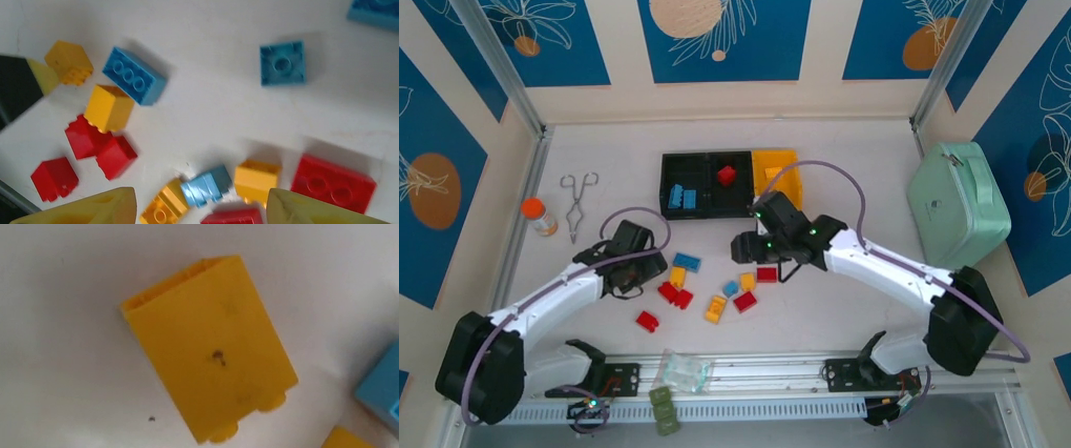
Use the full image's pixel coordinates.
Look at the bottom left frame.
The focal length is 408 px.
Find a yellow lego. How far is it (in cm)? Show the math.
Pixel: (211, 345)
Endpoints: (160, 379), (269, 319)
Span in the image = √((269 − 160)² + (379 − 319)²) = 124 px
True span ≈ 3.1 cm
Depth = focal length × true span / span in the image = 408 × 3.1 / 124 = 10.2 cm
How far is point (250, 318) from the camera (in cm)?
10.2
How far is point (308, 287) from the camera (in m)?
0.141
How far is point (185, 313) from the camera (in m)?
0.098
